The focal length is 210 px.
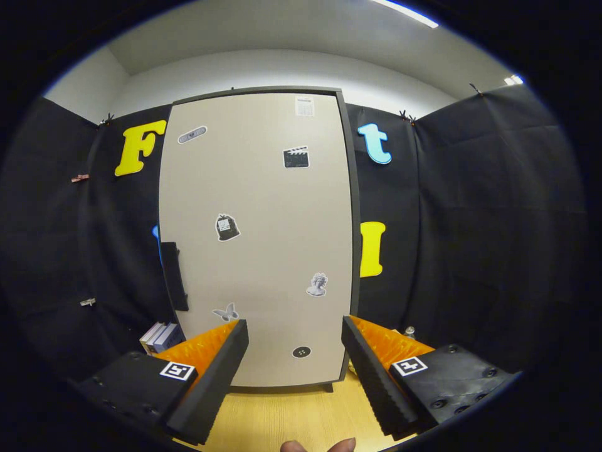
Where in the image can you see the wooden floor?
[294,415]

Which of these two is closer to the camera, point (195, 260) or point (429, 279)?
point (195, 260)

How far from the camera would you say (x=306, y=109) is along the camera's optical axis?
0.309m

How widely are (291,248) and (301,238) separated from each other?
0.074ft

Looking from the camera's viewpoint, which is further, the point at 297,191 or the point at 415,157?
the point at 415,157

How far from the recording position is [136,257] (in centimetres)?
64.3

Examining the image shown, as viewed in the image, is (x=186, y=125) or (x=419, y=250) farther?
(x=419, y=250)

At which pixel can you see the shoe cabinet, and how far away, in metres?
(259, 238), 0.307 metres

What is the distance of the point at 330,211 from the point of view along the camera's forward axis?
1.038ft

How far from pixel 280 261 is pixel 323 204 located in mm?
120

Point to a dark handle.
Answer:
(174, 276)

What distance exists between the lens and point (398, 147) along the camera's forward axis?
89.5cm

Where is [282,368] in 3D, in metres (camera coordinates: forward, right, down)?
(0.319, -0.034, 0.331)

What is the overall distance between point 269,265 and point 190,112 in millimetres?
356

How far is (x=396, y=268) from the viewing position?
927mm

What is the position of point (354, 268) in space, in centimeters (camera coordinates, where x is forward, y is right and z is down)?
(32.4, 8.9, 7.9)

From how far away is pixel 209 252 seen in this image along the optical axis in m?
0.298

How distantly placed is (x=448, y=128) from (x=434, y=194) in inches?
15.63

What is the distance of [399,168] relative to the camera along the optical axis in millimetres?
901

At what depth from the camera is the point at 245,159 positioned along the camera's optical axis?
302 mm
